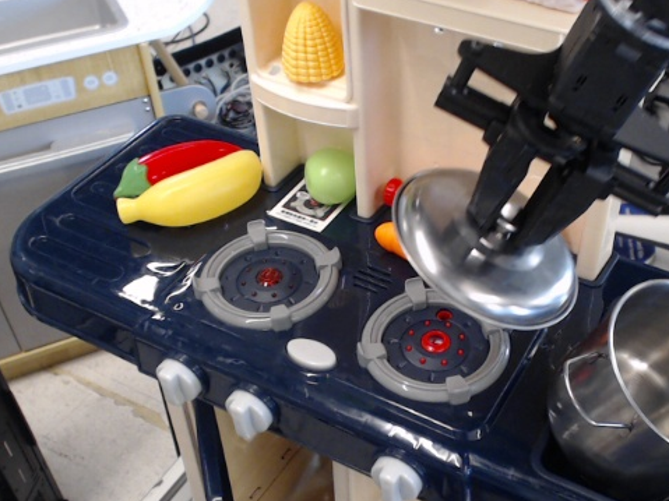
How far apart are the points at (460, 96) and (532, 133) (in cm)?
3.1
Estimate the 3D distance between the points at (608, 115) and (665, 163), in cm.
3.2
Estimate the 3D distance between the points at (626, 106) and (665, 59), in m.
0.03
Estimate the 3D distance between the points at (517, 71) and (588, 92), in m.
0.03
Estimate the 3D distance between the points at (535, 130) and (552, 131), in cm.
0.8
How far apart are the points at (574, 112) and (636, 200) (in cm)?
5.0
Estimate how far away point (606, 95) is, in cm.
29.7
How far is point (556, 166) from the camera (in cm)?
33.4
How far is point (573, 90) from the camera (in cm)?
29.9
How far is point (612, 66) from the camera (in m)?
0.29
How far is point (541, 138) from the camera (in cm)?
32.6
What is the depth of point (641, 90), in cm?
29.2
